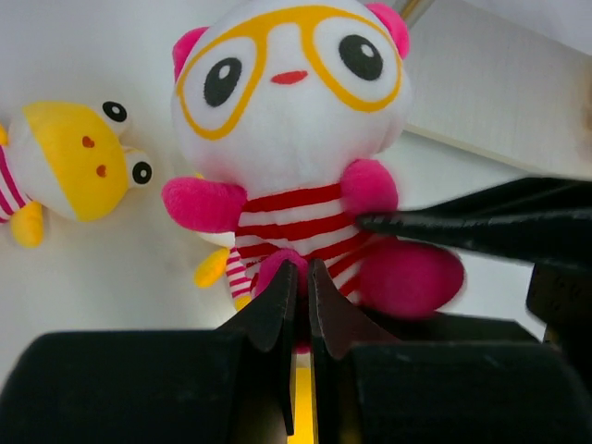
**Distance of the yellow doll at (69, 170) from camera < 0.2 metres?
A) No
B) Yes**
A) No

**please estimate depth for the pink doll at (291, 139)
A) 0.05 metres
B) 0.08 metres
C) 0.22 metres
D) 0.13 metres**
D) 0.13 metres

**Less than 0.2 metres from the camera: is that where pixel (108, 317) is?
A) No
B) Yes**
A) No

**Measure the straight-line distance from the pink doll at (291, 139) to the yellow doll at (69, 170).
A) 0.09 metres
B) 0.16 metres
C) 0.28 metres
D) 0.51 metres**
C) 0.28 metres

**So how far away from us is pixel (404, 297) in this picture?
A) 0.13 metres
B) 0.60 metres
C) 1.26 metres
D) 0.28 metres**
A) 0.13 metres

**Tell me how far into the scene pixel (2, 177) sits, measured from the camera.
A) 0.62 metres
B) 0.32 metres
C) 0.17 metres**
B) 0.32 metres

